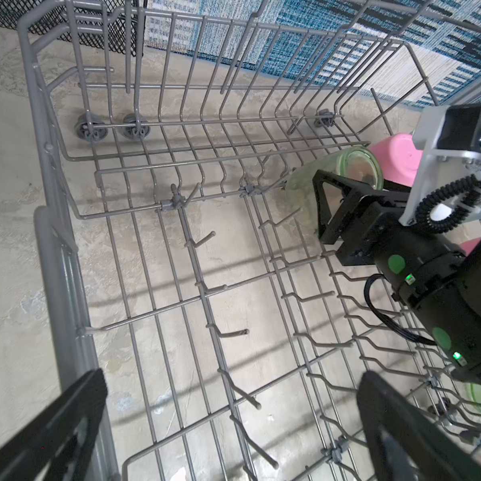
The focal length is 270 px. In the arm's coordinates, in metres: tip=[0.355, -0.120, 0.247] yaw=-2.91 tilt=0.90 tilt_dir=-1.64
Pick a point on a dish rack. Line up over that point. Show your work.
Dish rack: pixel (199, 166)
Spot straight below the gripper: (152, 362)
Gap right in the image ~ 0.036 m
Gap up in the image ~ 0.232 m
Image right, in the arm's axes = (cos(yaw), sin(yaw)) = (cos(-2.91), sin(-2.91)) = (-0.973, -0.230)
Image up, in the arm's axes = (-sin(yaw), cos(yaw)) = (0.230, -0.973)
Move = gap right * image right + gap up * image up = 0.036 * (-0.973, -0.230) + 0.232 * (0.230, -0.973) = (0.018, -0.234) m
Goal = tip + move = (0.355, -0.120) + (0.018, -0.234) = (0.373, -0.354) m
Length of the move = sqrt(0.018**2 + (-0.234)**2) = 0.235 m
Lined up to begin with (within 0.02 m)? 0.235 >= 0.02, so no
